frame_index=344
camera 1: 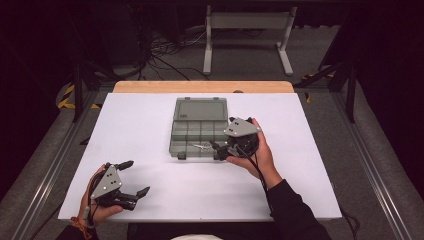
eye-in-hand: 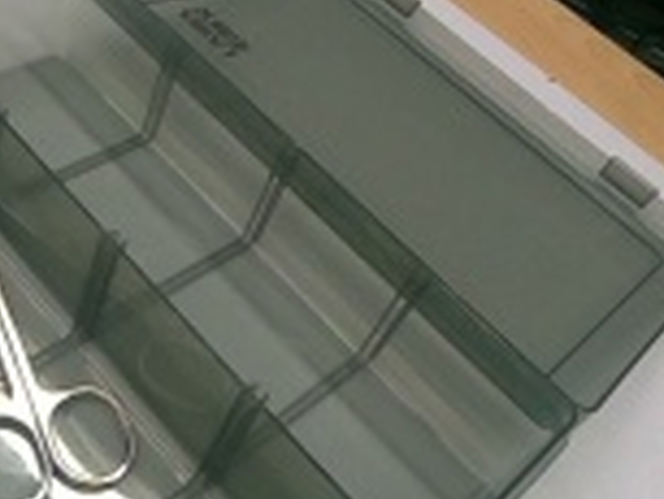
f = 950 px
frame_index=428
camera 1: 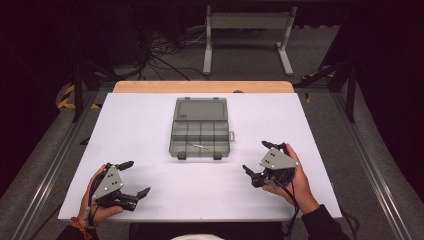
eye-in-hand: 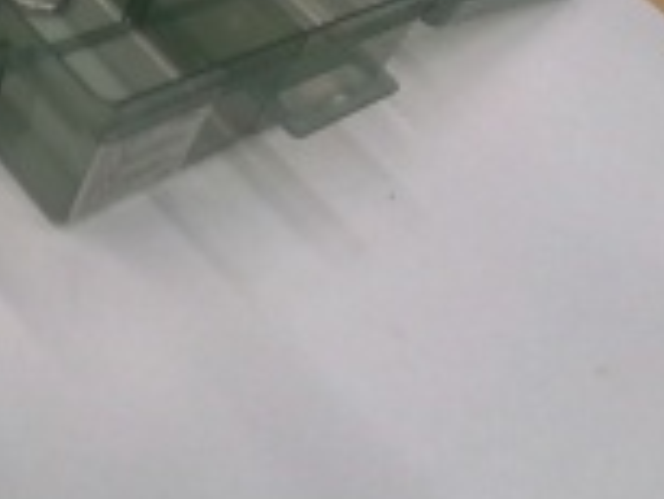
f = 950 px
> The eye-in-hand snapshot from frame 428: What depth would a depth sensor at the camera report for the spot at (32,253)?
20.2 cm.
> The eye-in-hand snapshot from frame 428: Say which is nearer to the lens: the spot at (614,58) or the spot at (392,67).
The spot at (392,67).
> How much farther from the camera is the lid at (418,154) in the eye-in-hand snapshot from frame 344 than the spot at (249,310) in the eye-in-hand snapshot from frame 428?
11.5 cm.
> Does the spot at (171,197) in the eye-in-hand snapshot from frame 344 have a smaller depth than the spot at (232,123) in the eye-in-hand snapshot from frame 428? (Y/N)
N.
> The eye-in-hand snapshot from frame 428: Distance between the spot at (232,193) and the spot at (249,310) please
3.5 cm.
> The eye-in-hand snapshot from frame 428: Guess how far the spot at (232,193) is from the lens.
24.0 cm.
